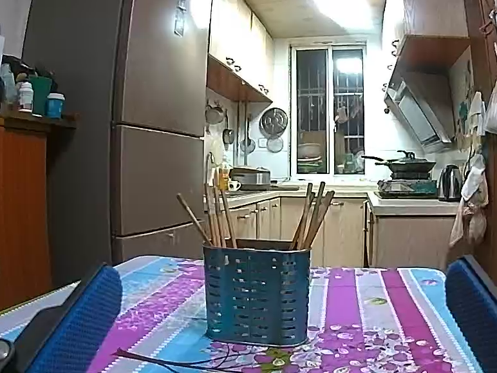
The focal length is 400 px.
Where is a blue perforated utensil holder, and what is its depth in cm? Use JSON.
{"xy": [258, 286], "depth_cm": 50.3}
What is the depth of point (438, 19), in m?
1.88
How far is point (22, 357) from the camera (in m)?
0.06
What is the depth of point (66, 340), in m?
0.08
